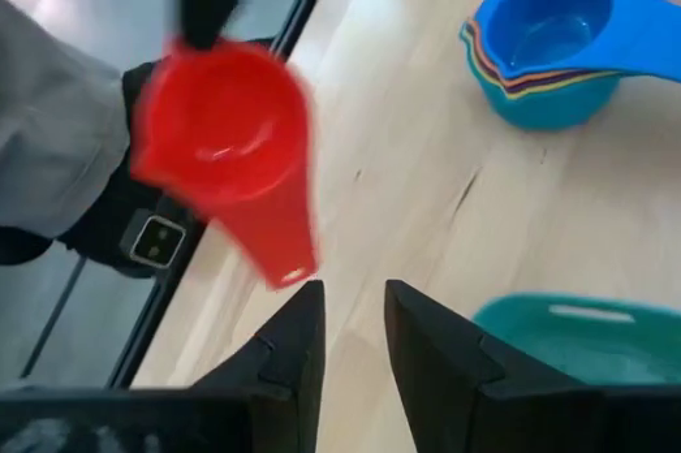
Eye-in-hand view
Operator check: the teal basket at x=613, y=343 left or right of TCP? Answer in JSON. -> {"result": "right"}
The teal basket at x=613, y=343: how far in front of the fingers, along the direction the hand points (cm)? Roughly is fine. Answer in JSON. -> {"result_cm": 8}
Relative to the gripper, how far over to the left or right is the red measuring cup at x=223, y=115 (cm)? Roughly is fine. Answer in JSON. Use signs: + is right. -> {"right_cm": -5}
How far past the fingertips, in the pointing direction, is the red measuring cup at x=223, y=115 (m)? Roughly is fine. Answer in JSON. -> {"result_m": 0.06}
